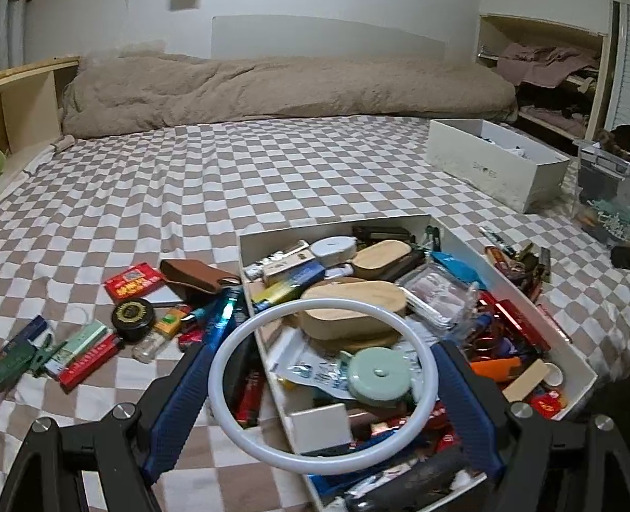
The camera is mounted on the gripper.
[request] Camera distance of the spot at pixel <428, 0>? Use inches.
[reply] It's about 45.4 inches away.
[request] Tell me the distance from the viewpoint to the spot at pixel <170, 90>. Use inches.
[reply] Somewhere near 35.0 inches.
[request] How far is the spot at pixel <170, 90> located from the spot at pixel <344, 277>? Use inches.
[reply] Straight line: 37.7 inches.
